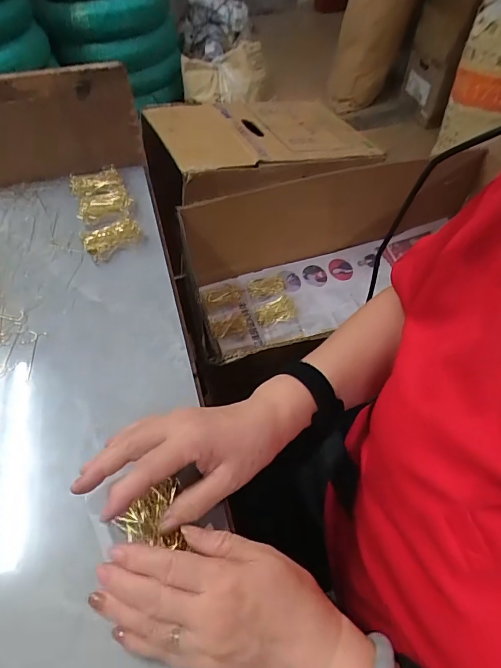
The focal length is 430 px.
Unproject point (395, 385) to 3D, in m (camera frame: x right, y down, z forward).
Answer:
(0.104, 0.037, 0.305)

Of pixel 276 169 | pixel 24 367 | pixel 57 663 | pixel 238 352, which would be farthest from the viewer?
pixel 276 169

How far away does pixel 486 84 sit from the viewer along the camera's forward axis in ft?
4.94

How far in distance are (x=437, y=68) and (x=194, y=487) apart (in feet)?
9.12

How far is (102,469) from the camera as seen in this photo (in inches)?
11.98

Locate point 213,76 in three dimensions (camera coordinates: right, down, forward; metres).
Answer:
(-0.130, -0.912, 1.503)

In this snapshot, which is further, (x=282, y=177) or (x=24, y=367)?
(x=282, y=177)

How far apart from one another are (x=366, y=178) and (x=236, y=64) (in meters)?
0.99

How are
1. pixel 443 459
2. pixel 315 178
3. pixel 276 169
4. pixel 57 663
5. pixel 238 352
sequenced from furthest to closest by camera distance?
1. pixel 276 169
2. pixel 315 178
3. pixel 238 352
4. pixel 57 663
5. pixel 443 459

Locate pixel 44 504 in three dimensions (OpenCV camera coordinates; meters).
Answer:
(-0.165, 0.137, 0.342)

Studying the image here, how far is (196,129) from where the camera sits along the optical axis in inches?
36.79

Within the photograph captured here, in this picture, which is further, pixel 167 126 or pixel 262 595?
pixel 167 126

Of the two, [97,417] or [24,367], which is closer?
[97,417]

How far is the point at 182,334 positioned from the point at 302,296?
0.43 m

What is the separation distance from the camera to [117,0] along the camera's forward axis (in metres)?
1.27

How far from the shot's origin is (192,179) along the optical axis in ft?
2.60

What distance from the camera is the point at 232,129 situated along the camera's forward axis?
0.94 m

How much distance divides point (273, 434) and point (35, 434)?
0.727ft

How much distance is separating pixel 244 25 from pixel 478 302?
76.76 inches

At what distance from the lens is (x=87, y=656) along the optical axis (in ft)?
0.94

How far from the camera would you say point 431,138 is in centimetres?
247.3

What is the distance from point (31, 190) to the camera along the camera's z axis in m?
0.64

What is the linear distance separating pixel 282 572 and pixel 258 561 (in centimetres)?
1.7
